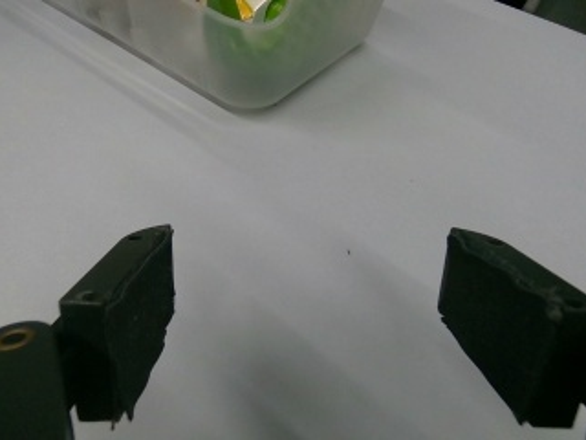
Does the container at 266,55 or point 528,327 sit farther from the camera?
That's the container at 266,55.
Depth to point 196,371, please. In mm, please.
Estimated at 124 mm.
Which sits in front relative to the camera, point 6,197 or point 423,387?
Point 423,387 sits closer.
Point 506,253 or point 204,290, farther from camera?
Point 204,290 is the more distant one.
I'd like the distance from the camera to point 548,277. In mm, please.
Estimated at 76 mm.
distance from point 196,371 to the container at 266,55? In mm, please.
I'd say 131 mm.
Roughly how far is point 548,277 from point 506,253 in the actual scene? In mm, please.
Roughly 10 mm.
